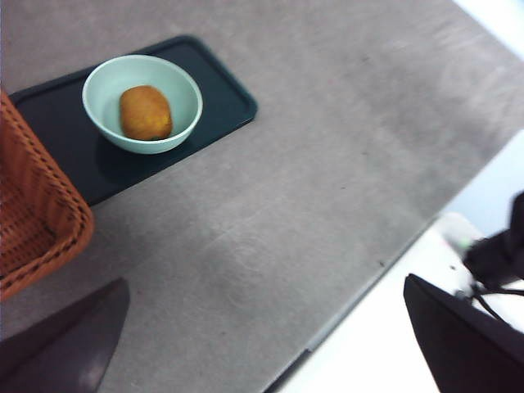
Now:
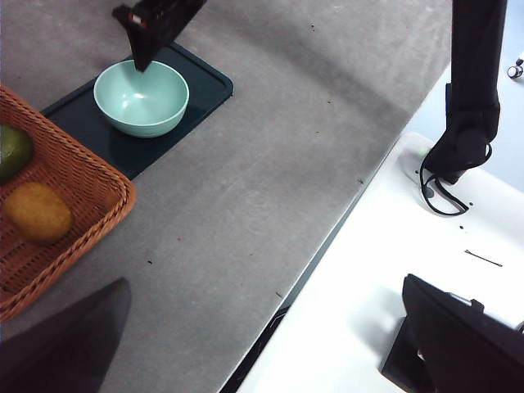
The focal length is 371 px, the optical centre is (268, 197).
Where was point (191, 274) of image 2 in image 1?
[141, 346]
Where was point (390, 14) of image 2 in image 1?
[457, 65]
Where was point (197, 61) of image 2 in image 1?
[224, 71]
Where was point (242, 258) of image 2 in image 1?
[211, 336]
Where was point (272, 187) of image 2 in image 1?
[272, 248]
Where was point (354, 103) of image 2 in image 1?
[394, 162]
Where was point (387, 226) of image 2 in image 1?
[401, 330]
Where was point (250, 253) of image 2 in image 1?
[222, 331]
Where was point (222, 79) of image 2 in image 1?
[246, 98]
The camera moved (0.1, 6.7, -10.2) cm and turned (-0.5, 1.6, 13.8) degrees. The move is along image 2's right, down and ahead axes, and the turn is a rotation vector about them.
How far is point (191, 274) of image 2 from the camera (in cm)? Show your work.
In image 1: (141, 346)
Lens distortion: small
Corrected for the turn = (141, 346) rotated by (0.5, -1.6, -13.8) degrees = (169, 371)
Disparity in y = 371 − 274 = 97 px
Pixels from centre = 371 − 197 = 174 px
Depth = (focal length × move down − pixels from centre × move ahead) / disparity = (371 × 6.7 − 174 × (-10.2)) / 97 = (2485.7 − (-1774.8)) / 97 = 4260.5 / 97 = 43.9 cm
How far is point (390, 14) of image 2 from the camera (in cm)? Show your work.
In image 1: (457, 65)
Lens distortion: small
Corrected for the turn = (457, 65) rotated by (0.5, -1.6, -13.8) degrees = (408, 23)
Disparity in x = 408 − 390 = 18 px
Pixels from centre = 408 − 268 = 140 px
Depth = (focal length × move right − pixels from centre × move ahead) / disparity = (371 × 0.1 − 140 × (-10.2)) / 18 = (37.1 − (-1428)) / 18 = 1465.1 / 18 = 81.4 cm
